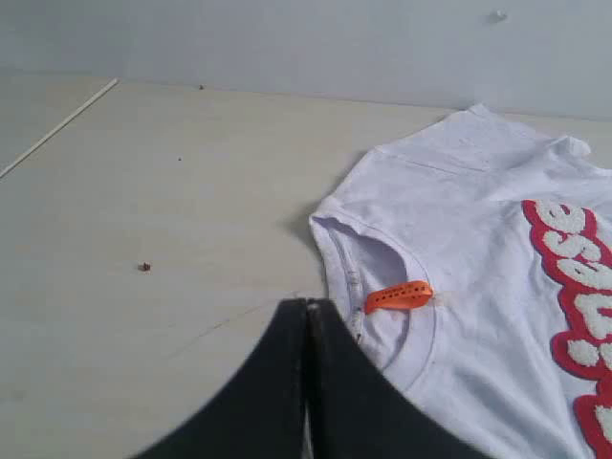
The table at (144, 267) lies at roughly 37 centimeters from the camera.
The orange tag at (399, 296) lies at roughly 34 centimeters from the camera.
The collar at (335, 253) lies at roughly 39 centimeters from the camera.
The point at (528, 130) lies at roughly 61 centimeters from the camera.
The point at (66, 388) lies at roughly 29 centimeters from the camera.
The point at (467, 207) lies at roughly 46 centimeters from the camera.
